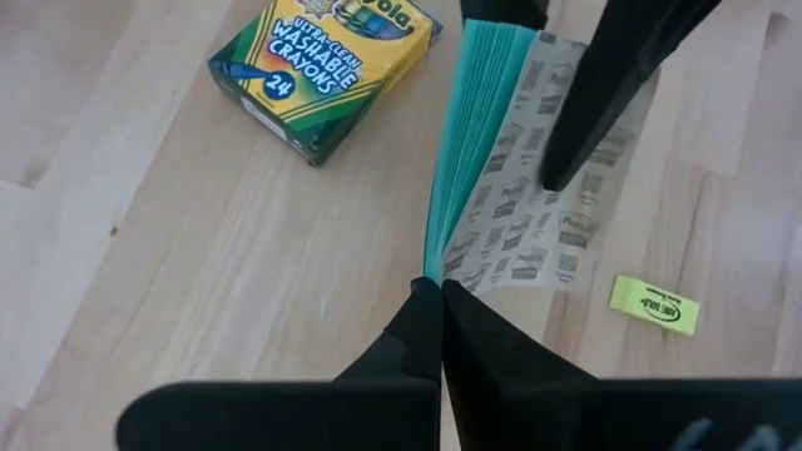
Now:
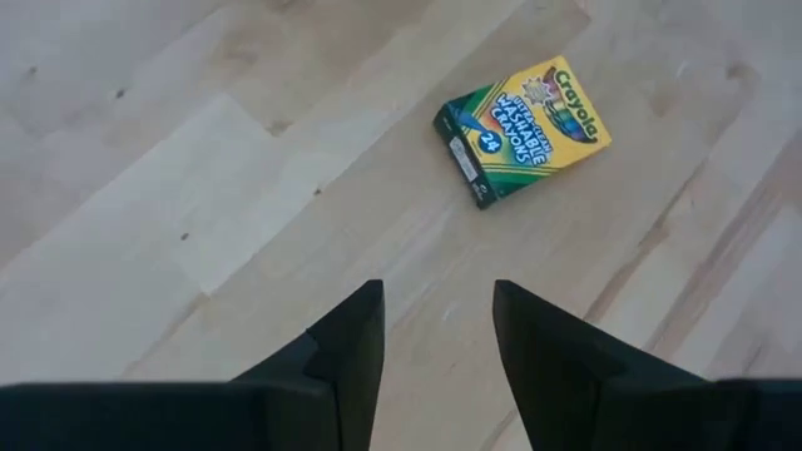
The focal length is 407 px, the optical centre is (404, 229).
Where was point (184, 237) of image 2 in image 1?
out of view
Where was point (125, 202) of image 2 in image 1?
out of view
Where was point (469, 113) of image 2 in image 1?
[241, 61]
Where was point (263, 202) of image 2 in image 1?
[52, 269]
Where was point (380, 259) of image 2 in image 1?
[222, 270]
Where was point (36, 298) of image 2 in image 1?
out of view
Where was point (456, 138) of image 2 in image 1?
[242, 97]
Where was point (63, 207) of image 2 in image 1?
out of view
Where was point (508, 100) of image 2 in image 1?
[287, 27]
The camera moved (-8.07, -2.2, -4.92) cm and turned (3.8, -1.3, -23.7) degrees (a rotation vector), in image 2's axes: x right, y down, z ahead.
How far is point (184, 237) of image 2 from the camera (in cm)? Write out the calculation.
Match in image 1: out of view, so can't triangulate
Estimated depth ≈ 24.5 cm
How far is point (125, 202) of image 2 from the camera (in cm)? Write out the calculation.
Match in image 1: out of view, so can't triangulate
Estimated depth ≈ 24.3 cm
